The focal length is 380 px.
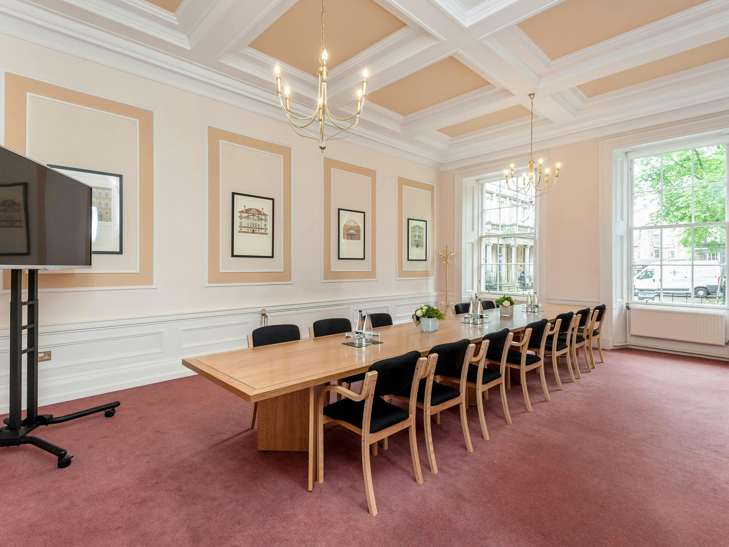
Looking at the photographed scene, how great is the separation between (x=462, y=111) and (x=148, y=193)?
14.3 feet

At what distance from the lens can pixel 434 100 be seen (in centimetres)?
555

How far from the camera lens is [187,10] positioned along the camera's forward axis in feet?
11.5

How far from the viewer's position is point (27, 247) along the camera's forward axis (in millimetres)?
2484

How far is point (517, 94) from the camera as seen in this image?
4.92 metres

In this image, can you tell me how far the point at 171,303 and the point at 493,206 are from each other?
6.15m

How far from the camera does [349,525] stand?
1876 millimetres

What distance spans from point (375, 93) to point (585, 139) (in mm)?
3454

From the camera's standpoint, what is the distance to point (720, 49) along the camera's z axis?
4.23 metres

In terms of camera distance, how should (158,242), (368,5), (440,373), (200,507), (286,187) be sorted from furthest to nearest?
(286,187), (158,242), (368,5), (440,373), (200,507)

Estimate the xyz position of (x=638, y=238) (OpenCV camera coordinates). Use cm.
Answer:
(439, -56, 604)

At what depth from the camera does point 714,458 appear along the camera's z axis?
257 cm

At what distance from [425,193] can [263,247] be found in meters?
3.83

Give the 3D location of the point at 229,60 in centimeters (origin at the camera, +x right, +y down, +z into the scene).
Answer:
(-150, -237, 420)

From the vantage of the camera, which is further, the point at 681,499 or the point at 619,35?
the point at 619,35

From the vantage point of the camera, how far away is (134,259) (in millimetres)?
3928

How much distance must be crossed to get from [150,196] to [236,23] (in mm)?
1926

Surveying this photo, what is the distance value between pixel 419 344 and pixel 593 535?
4.80ft

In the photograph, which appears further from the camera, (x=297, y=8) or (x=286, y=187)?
(x=286, y=187)

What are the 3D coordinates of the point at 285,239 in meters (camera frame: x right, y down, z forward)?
(-1.09, -0.46, 5.18)

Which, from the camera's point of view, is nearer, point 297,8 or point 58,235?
point 58,235

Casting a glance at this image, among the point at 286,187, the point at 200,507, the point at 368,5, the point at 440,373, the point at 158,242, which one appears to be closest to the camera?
the point at 200,507

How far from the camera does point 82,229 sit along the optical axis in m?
3.01
